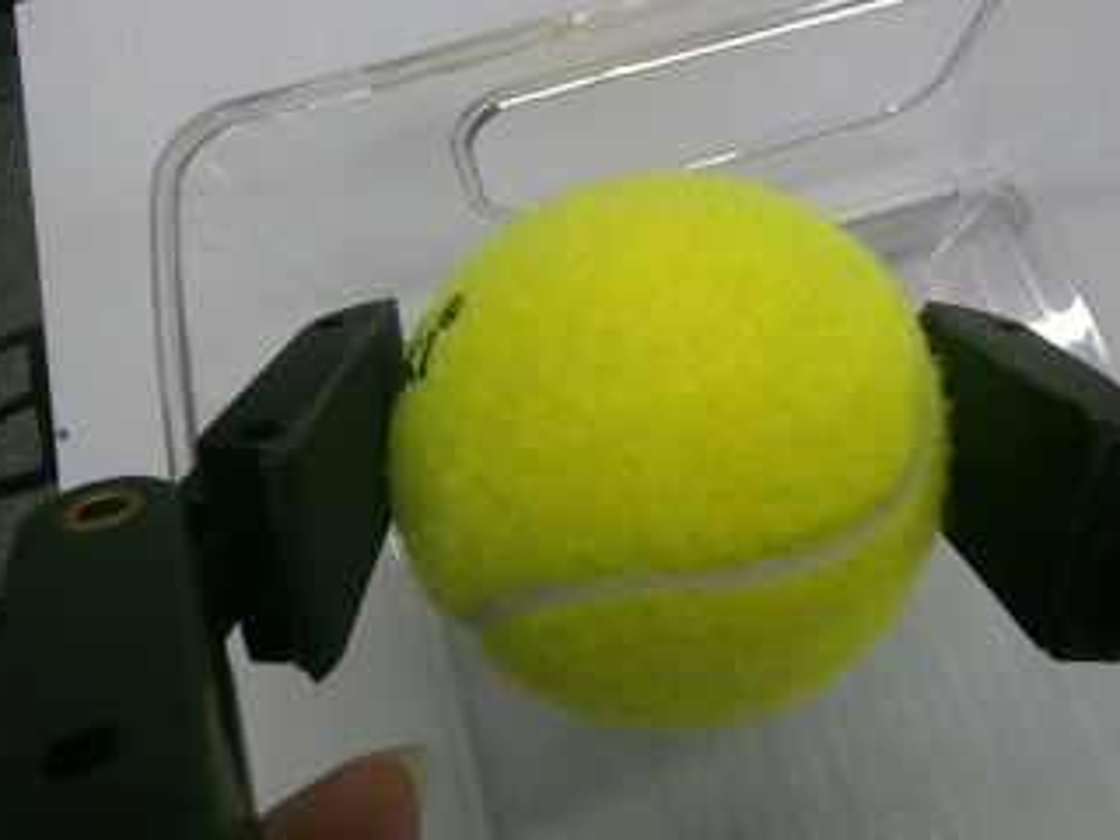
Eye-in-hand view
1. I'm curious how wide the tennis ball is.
2.7 inches
